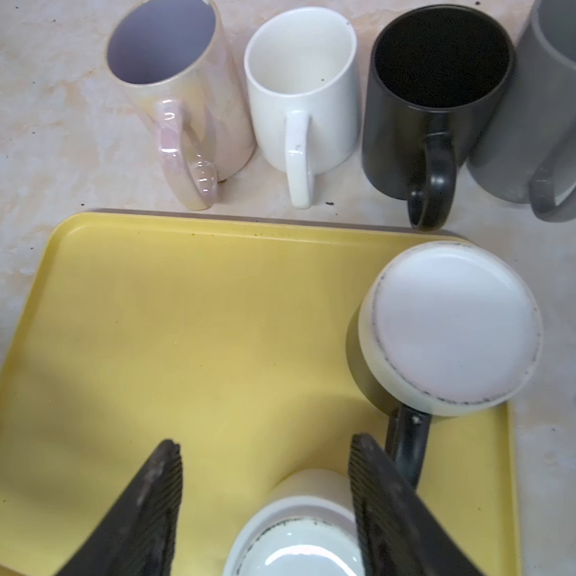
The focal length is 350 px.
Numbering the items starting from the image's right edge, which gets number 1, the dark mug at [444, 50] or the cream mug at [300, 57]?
the dark mug
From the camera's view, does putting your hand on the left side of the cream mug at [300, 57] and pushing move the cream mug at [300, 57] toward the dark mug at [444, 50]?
yes
